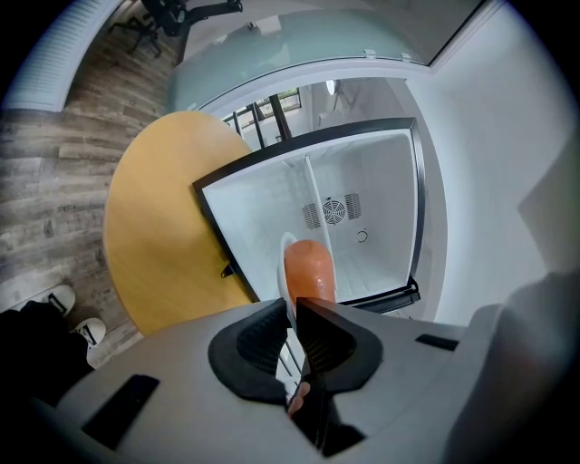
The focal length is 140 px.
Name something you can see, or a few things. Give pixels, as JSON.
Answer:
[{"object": "sausage", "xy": [308, 265]}]

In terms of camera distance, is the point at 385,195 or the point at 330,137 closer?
the point at 330,137

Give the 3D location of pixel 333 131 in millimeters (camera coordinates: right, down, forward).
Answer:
(69, -163, 190)

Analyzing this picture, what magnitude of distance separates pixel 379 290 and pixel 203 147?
2.064 feet

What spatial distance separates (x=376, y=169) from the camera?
12.19 inches

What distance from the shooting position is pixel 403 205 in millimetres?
252

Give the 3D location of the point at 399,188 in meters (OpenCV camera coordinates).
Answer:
(0.239, -0.096, 0.249)

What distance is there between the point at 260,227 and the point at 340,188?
29.7 cm

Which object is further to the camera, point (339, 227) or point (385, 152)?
point (339, 227)

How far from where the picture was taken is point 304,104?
3387 millimetres

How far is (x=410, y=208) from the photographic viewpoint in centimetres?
23.5

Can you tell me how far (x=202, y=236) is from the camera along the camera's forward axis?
0.911 feet

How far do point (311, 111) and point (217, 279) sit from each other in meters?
5.054

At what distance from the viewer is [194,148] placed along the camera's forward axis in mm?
280

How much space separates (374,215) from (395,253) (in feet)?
0.482

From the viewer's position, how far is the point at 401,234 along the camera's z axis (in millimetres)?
285

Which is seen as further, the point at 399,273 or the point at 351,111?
the point at 351,111

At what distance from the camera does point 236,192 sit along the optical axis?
1.153ft
